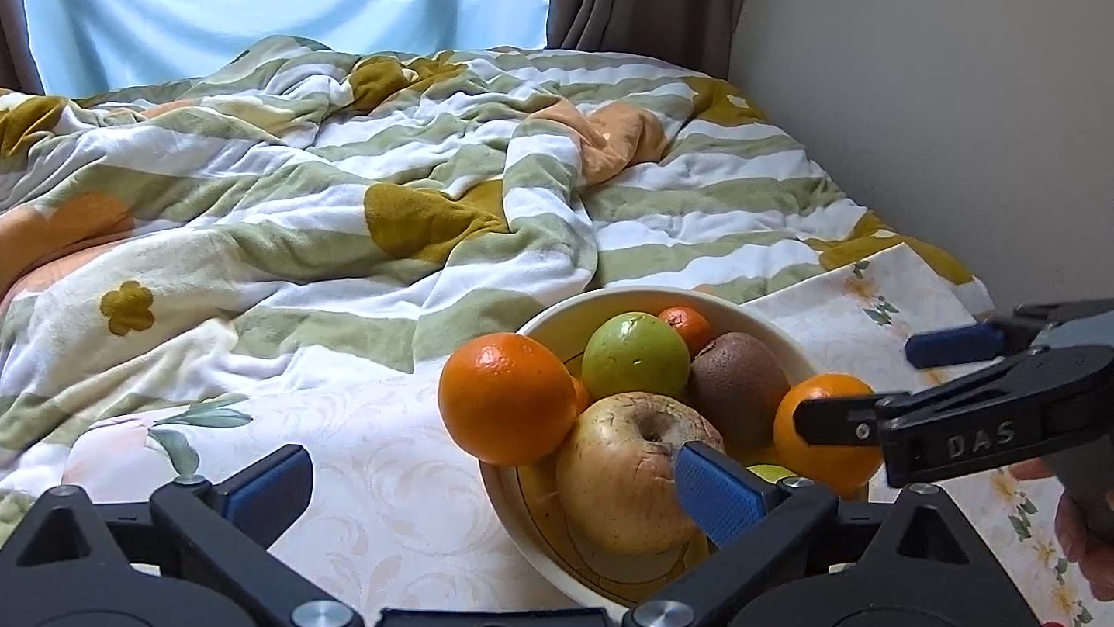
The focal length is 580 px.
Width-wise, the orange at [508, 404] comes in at five centimetres.
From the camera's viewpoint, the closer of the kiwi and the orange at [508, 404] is the orange.
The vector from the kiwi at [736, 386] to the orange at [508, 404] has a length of twelve centimetres.
